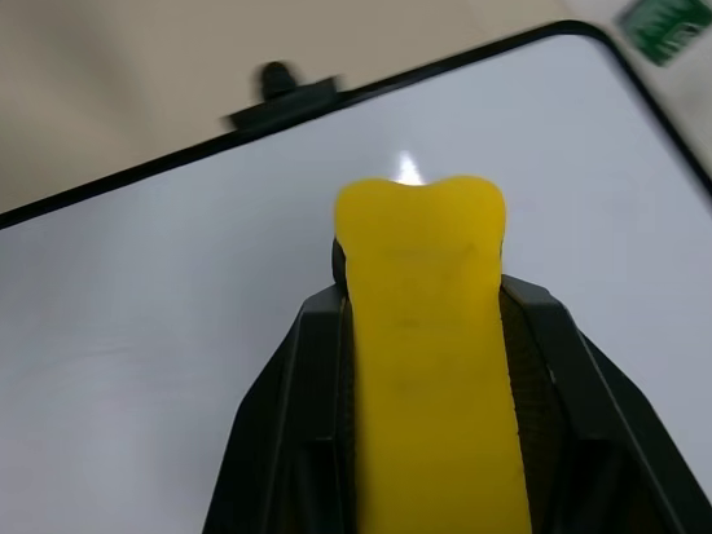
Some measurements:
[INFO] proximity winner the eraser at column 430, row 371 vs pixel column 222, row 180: The eraser at column 430, row 371.
